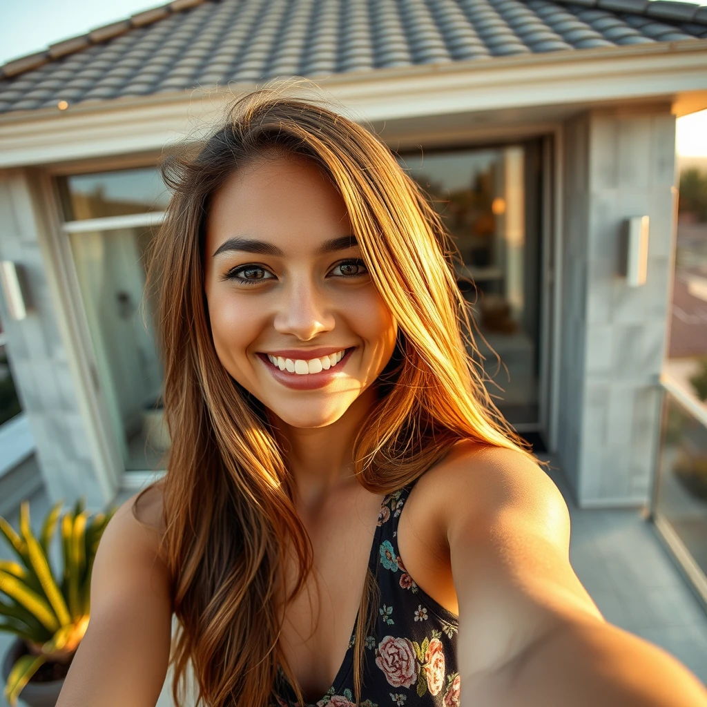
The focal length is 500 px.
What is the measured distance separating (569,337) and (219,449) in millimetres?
3248

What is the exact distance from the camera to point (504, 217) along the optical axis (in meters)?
4.31

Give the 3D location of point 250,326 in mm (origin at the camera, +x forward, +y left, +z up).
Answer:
(990, 201, 52)

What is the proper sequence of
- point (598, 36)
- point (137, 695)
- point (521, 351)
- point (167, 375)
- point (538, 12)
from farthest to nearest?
1. point (521, 351)
2. point (538, 12)
3. point (598, 36)
4. point (167, 375)
5. point (137, 695)

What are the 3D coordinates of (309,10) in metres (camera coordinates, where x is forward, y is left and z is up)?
(4.11, 0.36, 2.79)

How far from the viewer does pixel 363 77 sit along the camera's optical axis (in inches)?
110

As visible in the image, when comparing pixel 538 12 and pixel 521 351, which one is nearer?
pixel 538 12

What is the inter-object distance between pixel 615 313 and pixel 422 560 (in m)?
2.99

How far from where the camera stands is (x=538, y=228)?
4227mm

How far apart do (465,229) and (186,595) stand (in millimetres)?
3885

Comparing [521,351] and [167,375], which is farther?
[521,351]

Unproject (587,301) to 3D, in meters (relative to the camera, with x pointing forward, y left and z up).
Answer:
(3.38, -1.57, 0.35)

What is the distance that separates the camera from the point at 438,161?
416 cm

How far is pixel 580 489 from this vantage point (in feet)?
12.1

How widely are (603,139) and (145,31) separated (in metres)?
3.73

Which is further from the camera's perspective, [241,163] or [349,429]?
[349,429]

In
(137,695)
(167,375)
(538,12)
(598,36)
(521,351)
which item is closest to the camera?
(137,695)

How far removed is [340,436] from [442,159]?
11.5ft

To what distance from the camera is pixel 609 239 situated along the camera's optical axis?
10.7ft

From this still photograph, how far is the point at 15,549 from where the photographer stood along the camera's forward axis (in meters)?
2.35

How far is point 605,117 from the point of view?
310 centimetres

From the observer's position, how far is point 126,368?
14.8ft

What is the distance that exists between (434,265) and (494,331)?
370cm
